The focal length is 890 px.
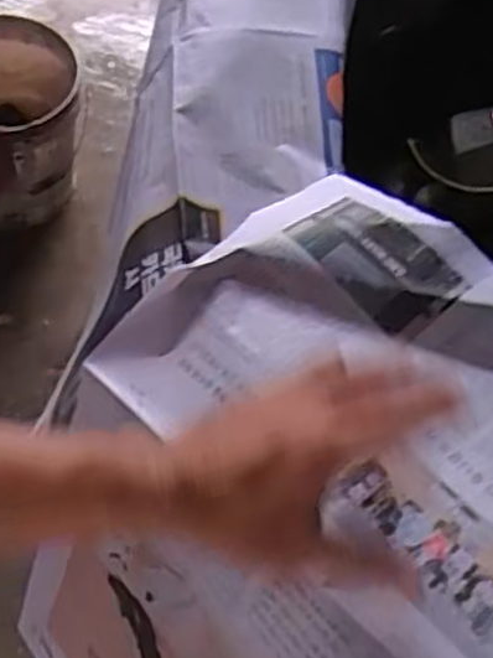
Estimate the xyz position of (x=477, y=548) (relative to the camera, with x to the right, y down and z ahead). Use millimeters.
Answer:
(137, 130, 556)

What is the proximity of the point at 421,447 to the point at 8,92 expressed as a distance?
53.59 inches

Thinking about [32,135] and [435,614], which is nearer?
[435,614]

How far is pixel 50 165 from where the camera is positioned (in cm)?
154.8

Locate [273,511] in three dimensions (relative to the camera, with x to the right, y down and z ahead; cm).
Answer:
(1.3, 9.1, 45.8)

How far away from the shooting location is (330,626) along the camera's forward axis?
1.685 feet

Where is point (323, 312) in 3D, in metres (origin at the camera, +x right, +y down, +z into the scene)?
(0.055, -0.012, 0.639)

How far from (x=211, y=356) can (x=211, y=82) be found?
281mm

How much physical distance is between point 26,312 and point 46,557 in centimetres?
92.3

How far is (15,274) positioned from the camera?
64.44 inches

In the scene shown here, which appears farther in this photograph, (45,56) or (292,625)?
(45,56)

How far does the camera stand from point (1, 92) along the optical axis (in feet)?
5.549

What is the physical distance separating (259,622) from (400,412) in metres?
0.157

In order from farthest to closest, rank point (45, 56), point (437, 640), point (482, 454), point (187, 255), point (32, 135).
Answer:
point (45, 56), point (32, 135), point (187, 255), point (482, 454), point (437, 640)

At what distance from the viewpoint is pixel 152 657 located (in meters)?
0.623

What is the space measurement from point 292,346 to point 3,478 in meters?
0.252

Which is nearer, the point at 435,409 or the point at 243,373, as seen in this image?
the point at 435,409

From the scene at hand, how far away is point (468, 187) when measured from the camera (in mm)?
993

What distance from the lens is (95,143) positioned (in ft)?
6.096

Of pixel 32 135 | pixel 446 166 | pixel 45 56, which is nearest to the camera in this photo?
pixel 446 166

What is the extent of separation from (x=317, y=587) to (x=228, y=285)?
0.724 ft

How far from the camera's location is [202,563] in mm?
597

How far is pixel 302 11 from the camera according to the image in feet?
2.735
